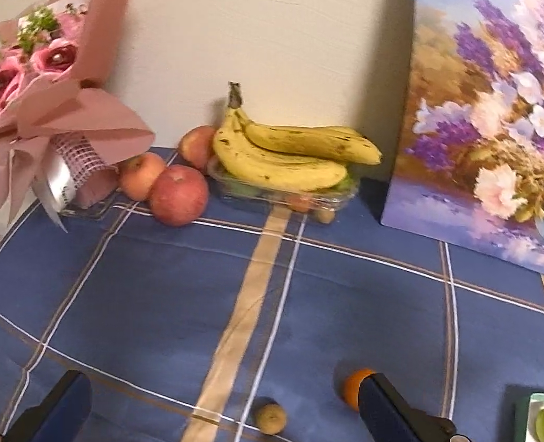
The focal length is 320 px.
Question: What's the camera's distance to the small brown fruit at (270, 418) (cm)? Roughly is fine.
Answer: 23 cm

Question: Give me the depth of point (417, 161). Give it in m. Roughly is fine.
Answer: 0.36 m

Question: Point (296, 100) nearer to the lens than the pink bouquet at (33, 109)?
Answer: nope

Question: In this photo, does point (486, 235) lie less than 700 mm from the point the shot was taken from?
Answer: yep

